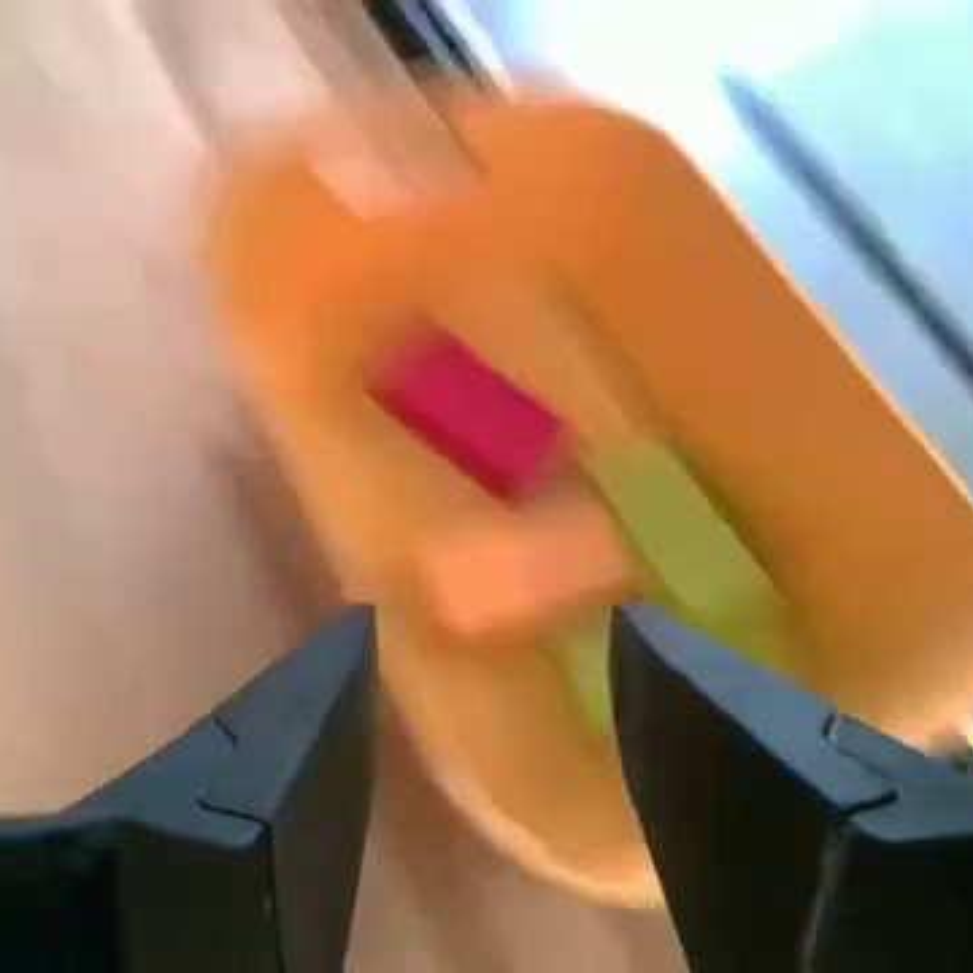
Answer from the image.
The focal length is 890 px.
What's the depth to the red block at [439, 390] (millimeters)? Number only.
267
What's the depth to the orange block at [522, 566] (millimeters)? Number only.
252
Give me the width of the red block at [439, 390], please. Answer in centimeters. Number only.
3.0
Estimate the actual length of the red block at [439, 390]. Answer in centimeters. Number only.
5.7
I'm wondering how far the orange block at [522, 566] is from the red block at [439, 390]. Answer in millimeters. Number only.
59
